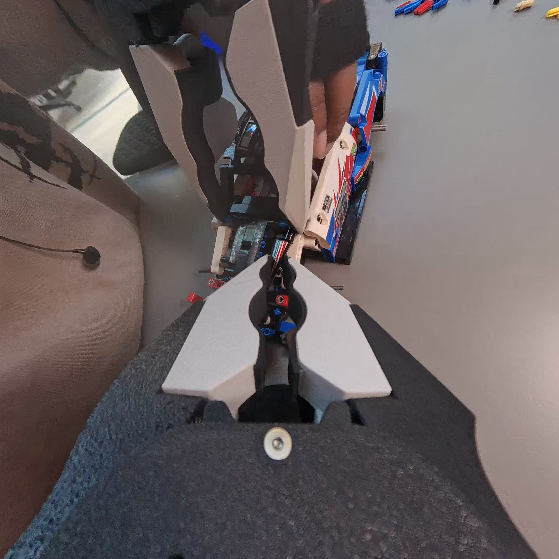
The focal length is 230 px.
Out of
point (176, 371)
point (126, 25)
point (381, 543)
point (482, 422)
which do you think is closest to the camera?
point (381, 543)

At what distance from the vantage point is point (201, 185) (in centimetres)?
15.2

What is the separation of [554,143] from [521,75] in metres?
0.076

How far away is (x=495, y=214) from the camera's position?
0.528ft

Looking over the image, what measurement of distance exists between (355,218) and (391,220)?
0.028 metres

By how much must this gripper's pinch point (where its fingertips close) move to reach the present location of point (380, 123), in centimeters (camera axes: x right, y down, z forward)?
(9.8, -13.5, 7.3)

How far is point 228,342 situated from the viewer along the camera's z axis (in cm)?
7.7

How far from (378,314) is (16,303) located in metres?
0.249

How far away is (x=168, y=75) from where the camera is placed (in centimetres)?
11.2

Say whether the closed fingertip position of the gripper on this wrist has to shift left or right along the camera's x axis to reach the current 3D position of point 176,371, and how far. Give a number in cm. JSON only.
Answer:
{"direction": "left", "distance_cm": 3.0}

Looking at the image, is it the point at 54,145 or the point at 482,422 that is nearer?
the point at 482,422

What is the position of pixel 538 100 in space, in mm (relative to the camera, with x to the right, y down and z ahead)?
(197, -136, 179)

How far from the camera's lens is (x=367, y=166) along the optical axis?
20.0cm

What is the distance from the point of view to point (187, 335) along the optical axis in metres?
0.080

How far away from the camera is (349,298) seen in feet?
0.579

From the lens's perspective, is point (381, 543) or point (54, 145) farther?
point (54, 145)

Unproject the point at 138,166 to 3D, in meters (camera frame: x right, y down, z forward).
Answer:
(-0.209, -0.167, 0.347)

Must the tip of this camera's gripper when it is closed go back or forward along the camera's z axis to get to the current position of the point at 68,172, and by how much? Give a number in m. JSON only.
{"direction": "forward", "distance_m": 0.096}

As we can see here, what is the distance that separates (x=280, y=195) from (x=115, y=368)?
0.193 m

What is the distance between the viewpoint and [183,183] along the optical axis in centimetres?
30.6

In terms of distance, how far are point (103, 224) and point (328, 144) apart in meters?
0.238

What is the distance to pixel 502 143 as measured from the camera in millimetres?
176

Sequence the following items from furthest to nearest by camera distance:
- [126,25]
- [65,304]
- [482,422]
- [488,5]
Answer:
[488,5] > [65,304] > [482,422] > [126,25]

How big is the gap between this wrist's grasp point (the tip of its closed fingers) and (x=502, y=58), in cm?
26.7

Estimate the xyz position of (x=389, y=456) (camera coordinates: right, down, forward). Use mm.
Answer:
(22, 36, 48)

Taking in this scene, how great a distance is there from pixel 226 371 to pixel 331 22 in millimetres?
137

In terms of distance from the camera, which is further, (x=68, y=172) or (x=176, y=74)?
(x=68, y=172)
